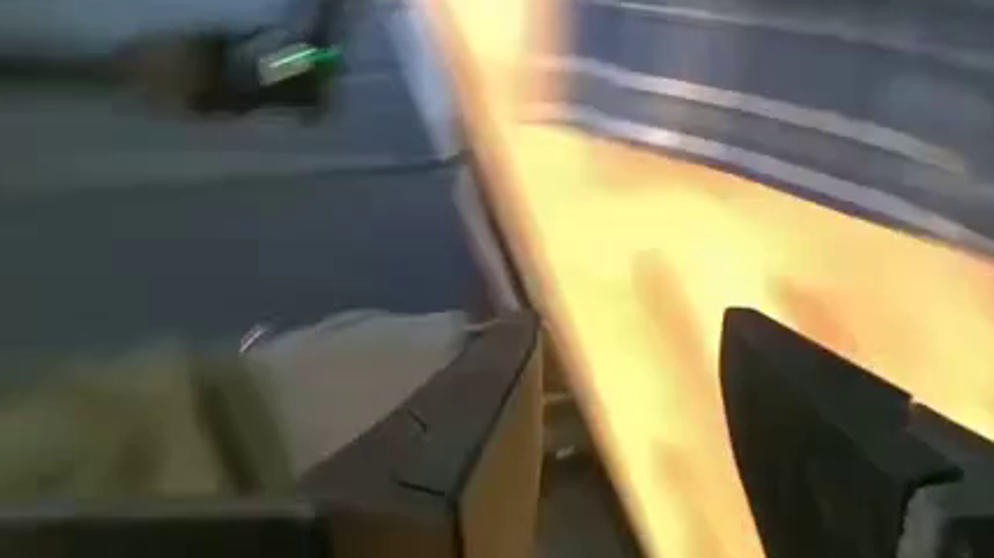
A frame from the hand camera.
How far the fingers are from the plaid cloth at pixel column 930, row 1?
Approximately 134 mm
